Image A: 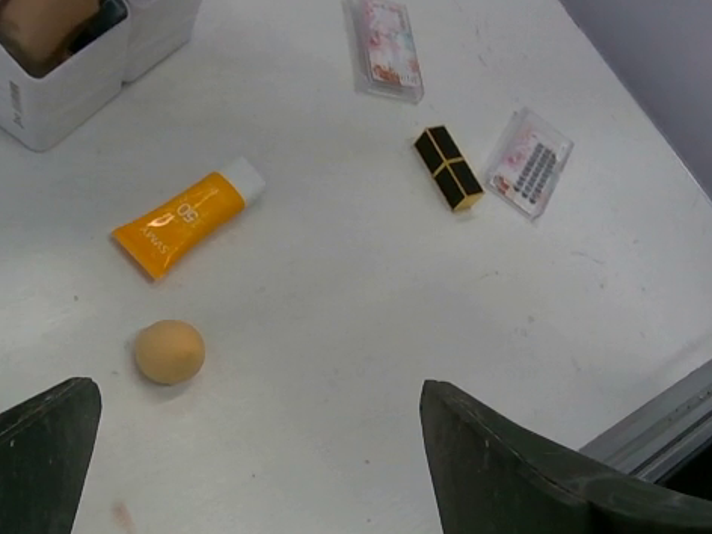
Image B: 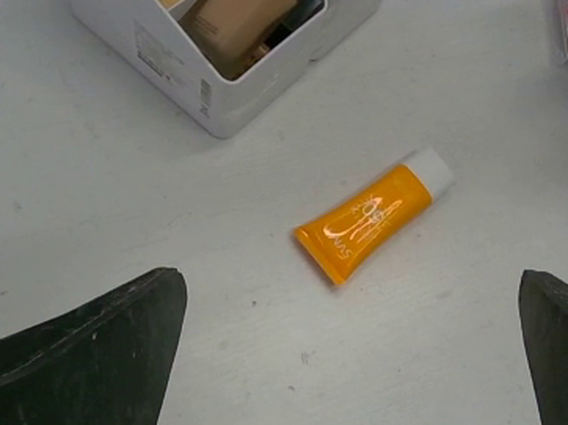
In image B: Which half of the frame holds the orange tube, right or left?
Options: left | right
right
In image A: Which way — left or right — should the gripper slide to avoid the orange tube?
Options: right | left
right
